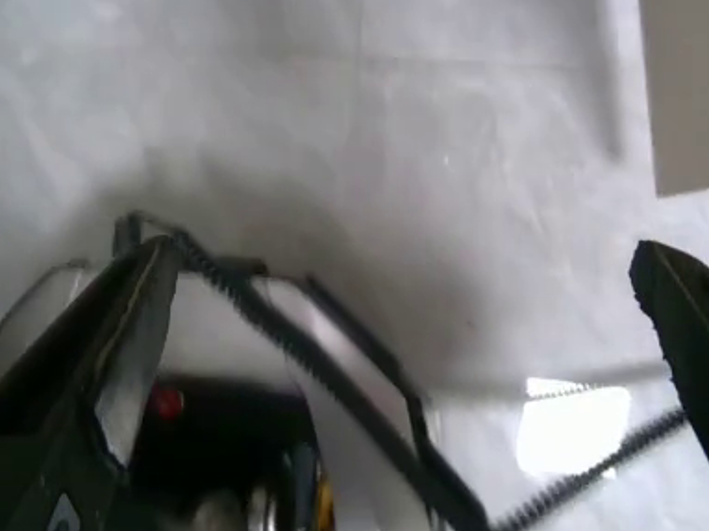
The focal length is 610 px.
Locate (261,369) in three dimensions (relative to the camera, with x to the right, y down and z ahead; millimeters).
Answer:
(-79, 89, 521)

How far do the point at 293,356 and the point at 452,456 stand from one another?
333 mm

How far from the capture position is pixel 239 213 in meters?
0.765

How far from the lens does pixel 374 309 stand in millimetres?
748

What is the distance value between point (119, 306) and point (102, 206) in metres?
0.741

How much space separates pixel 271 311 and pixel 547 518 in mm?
465

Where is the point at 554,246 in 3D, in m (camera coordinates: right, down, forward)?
(0.236, -0.022, 0.710)

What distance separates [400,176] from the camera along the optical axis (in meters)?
0.732

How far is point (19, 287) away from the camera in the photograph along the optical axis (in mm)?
815

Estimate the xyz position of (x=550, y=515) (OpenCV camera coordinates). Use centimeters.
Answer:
(24.0, 30.6, 73.0)

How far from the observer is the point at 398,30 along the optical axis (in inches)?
28.34

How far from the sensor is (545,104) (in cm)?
70.0

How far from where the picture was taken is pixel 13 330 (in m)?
0.572

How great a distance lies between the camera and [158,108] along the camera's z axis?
0.774m

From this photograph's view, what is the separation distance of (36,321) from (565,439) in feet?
1.950

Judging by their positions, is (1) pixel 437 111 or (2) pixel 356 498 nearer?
(2) pixel 356 498

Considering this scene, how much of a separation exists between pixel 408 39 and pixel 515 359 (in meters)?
0.404

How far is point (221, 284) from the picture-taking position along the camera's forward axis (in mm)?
511

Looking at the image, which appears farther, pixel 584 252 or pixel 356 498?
pixel 584 252

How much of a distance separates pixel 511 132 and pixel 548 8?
14.5cm
